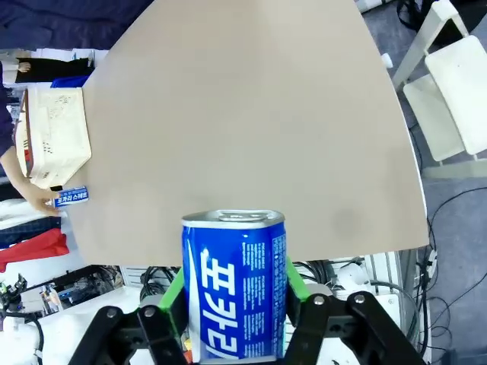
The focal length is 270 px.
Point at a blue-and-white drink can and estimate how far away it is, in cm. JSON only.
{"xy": [234, 284], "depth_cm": 9.7}
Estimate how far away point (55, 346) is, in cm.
66.5
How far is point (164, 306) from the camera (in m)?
0.103
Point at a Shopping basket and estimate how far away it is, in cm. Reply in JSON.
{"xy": [54, 126], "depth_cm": 66.3}
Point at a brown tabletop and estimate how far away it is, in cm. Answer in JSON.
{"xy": [251, 106], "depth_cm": 40.3}
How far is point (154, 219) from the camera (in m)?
0.600
